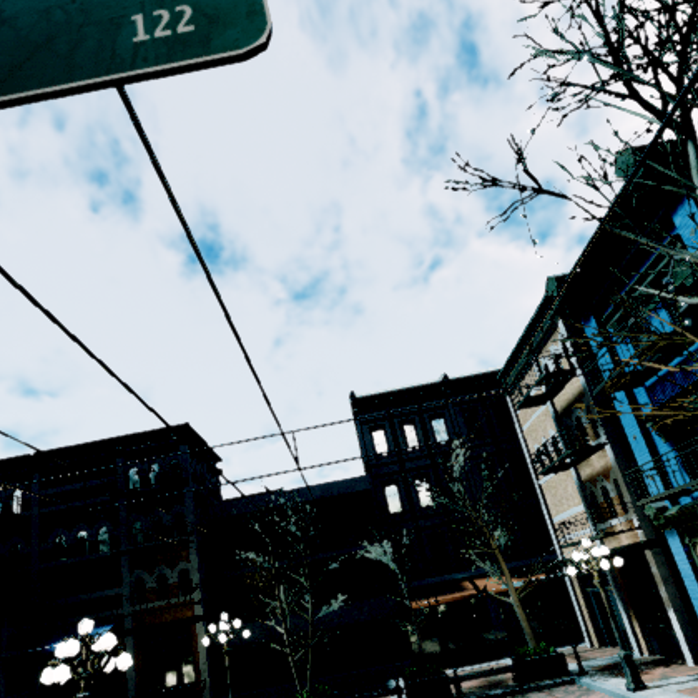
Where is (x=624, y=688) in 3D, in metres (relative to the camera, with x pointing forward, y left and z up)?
(12.66, -6.90, -8.61)

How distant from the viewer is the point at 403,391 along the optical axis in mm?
28249

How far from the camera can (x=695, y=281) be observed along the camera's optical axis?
36.4ft

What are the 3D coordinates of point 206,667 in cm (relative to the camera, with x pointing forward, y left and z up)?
(1972, 576, -1295)

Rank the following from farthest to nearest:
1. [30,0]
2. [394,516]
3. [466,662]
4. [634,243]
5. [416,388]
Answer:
[416,388] → [394,516] → [466,662] → [634,243] → [30,0]

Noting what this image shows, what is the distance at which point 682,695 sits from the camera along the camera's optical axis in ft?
36.7

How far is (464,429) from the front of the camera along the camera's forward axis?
2791 cm

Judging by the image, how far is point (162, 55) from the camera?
56.5 inches

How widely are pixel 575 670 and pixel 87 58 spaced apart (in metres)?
19.9

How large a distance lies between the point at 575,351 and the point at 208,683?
18651mm

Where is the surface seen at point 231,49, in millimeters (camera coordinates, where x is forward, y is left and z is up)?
(1435, 300, 736)

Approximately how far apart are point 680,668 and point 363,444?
16.4 metres

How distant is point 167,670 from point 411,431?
16.0 metres

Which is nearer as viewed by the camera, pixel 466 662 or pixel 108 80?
pixel 108 80

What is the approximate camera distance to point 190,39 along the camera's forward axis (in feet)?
4.78

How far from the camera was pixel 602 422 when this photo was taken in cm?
1698

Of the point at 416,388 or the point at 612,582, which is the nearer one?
the point at 612,582

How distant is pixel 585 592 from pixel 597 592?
27.7 inches

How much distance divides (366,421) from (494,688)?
14.7 meters

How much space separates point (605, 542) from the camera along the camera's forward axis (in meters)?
18.0

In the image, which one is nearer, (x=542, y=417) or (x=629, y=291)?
(x=629, y=291)

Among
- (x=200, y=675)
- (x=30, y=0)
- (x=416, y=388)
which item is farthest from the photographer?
(x=416, y=388)

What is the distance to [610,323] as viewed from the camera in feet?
50.7
